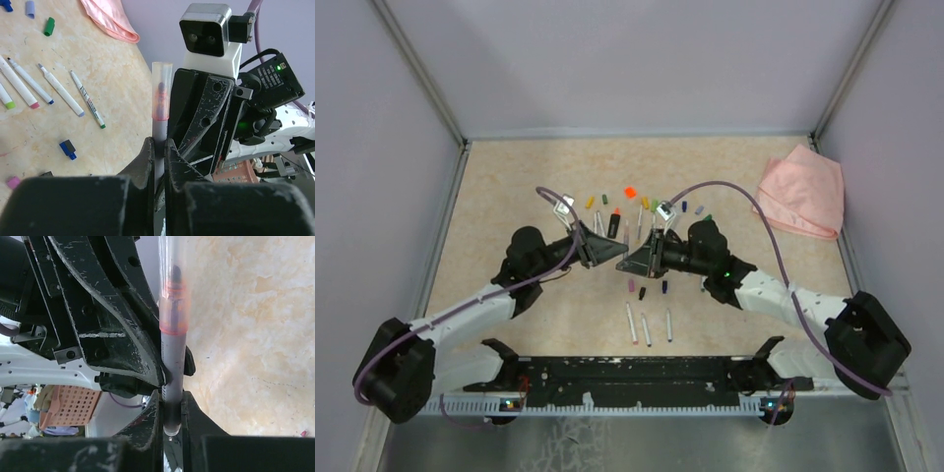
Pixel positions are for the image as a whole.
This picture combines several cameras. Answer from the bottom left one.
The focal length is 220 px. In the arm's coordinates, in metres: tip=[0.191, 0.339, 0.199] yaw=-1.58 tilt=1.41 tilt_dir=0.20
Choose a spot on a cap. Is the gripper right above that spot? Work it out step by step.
Cap: pixel (171, 288)
Spot straight below the gripper: (306, 424)
Gap right in the image ≈ 0.065 m (as if seen from straight overhead; perspective puts the point's pixel left of the landing spot)
Gap up in the image ≈ 0.013 m
Image right, in the arm's axes = (cos(yaw), sin(yaw)) = (cos(-1.58), sin(-1.58)) = (-0.009, -1.000)
Image up, in the arm's axes = (-sin(yaw), cos(yaw)) = (1.000, -0.009)
Move = gap right × image right + gap up × image up = 0.065 × (-0.009, -1.000) + 0.013 × (1.000, -0.009) = (0.012, -0.065) m
New position = tip + move = (0.191, 0.339) + (0.012, -0.065) = (0.203, 0.274) m
Length of the move = √(0.012² + (-0.065)²) = 0.066 m
Lined up (within 0.02 m)? 0.066 ≥ 0.02, so no
